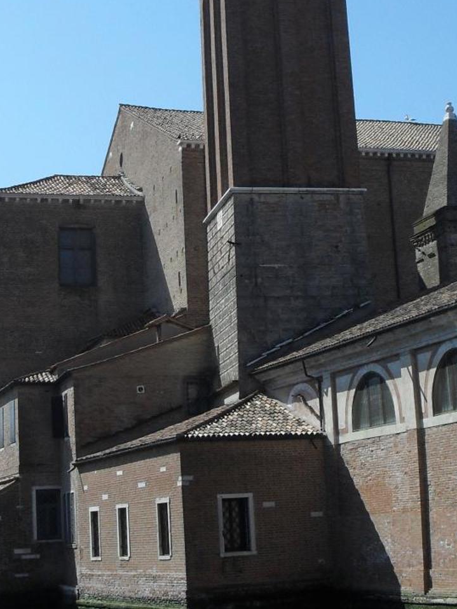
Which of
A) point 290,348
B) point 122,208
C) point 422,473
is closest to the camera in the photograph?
point 422,473

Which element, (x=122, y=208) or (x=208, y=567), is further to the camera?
(x=122, y=208)

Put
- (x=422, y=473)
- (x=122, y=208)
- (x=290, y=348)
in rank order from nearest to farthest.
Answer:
(x=422, y=473)
(x=290, y=348)
(x=122, y=208)

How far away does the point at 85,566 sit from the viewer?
2817 cm

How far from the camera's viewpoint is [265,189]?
95.3 ft

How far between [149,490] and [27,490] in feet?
25.6

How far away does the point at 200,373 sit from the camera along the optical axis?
3032cm

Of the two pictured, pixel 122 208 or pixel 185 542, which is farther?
pixel 122 208

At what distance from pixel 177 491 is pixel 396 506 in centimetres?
396

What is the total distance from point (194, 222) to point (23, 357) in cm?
698

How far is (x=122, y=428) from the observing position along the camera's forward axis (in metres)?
29.5

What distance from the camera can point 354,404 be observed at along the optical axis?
2306 centimetres

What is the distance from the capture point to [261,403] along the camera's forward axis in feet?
85.3

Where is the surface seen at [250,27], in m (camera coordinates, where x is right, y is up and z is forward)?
(0.53, 6.91, 30.24)

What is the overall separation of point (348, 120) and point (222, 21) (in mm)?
4021

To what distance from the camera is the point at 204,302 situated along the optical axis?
33077 mm

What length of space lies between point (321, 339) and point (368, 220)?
917 centimetres

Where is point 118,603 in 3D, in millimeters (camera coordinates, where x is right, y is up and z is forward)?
(-2209, -6004, 25540)

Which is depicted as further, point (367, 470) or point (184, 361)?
point (184, 361)

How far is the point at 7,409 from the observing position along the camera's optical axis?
33.2 m

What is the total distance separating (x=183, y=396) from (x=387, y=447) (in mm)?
9100

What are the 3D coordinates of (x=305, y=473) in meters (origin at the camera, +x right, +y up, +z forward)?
(1.47, -3.22, 23.80)

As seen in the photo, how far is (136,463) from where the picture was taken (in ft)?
82.0
